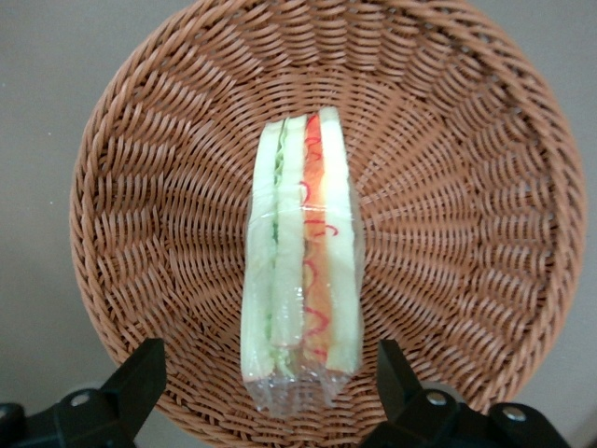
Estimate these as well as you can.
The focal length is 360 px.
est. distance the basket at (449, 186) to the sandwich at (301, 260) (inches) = 5
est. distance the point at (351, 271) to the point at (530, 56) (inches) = 8
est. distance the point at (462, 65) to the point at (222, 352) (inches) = 9
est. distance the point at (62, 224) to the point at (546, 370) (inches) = 15
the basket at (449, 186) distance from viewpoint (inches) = 9
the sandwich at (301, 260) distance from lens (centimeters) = 15
